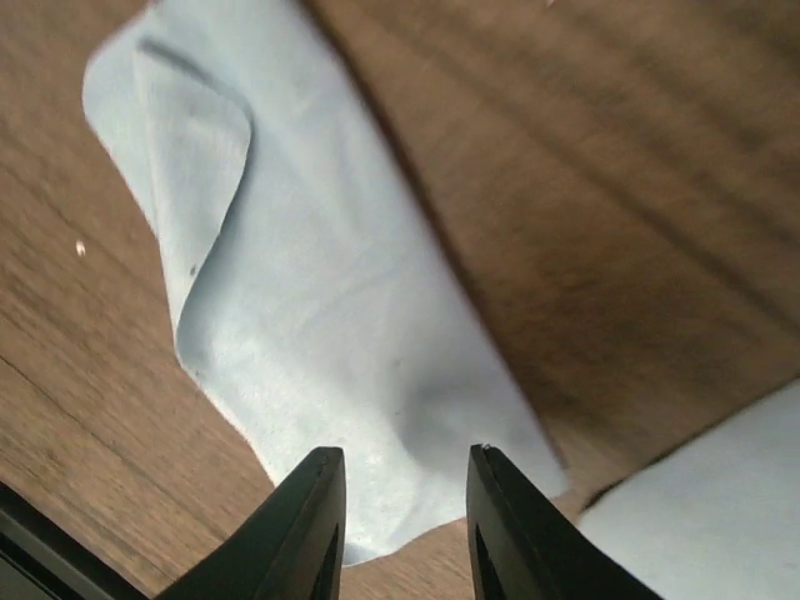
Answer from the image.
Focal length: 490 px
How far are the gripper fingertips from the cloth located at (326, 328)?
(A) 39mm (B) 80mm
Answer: A
